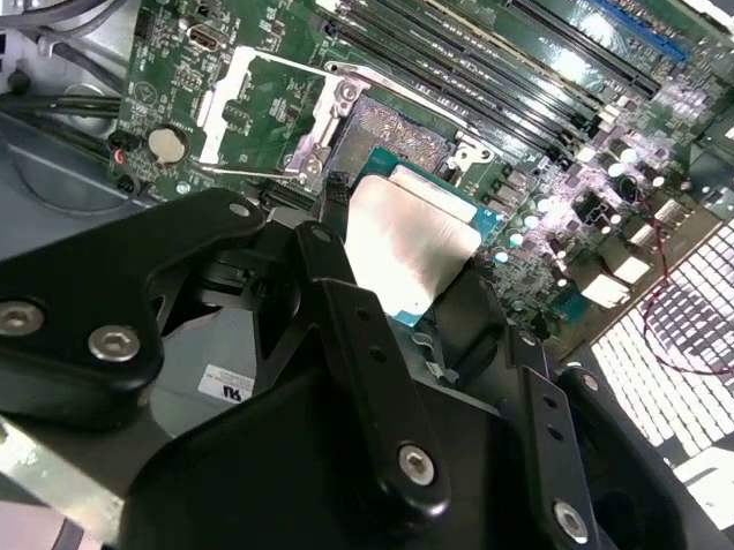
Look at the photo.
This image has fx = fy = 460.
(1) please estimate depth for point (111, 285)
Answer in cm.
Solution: It's roughly 6.9 cm from the lens.
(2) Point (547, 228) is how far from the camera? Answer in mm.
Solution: 280 mm, roughly.
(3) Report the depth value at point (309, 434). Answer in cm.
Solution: Around 6.7 cm.
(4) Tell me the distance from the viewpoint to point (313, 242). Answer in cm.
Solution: Somewhere near 10.4 cm.
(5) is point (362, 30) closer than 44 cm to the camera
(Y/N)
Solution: Y
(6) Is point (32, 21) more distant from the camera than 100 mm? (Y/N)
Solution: Y
